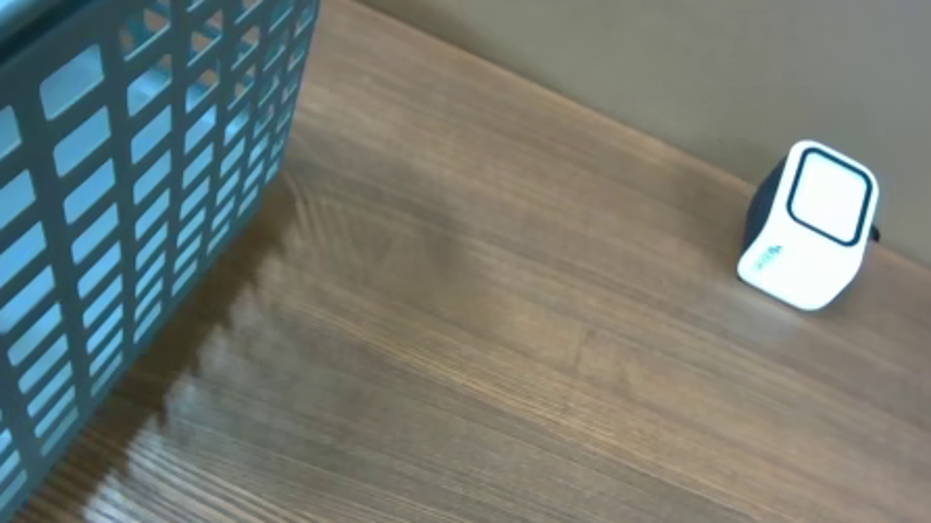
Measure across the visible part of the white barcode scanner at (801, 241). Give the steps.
Physical span ≈ 14.0 cm
Edges: (775, 294), (845, 154)
Span in pixels = √((845 - 775)² + (294 - 154)²) = 157 px
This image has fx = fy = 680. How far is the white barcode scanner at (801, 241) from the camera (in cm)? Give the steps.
Depth = focal length · physical span / span in pixels = 680 · 14.0 / 157 = 60.6 cm
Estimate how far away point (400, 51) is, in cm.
65.3
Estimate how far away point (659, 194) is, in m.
0.65
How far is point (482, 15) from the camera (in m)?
0.66
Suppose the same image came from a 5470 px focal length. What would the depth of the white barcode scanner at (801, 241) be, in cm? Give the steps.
Depth = focal length · physical span / span in pixels = 5470 · 14.0 / 157 = 487.8 cm
